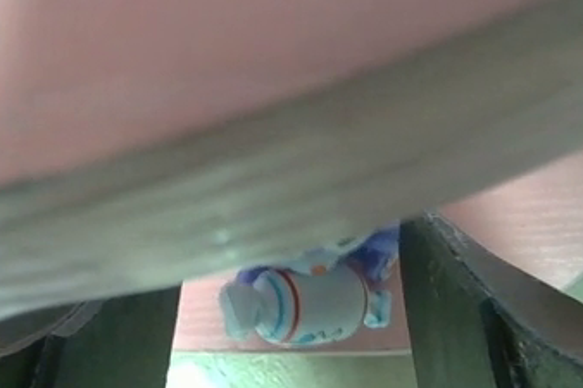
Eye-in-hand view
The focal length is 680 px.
How far do I shift left or right to line up with the pink board at pixel column 575, row 207?
The off-center distance of the pink board at pixel column 575, row 207 from the gripper centerline is 73 mm to the right.

How far does the TCP still need to travel forward to reach the level of the pink board at pixel column 575, row 207?
Ignoring sideways offset, the pink board at pixel column 575, row 207 is ahead of the fingertips along the gripper's axis by 14 mm.

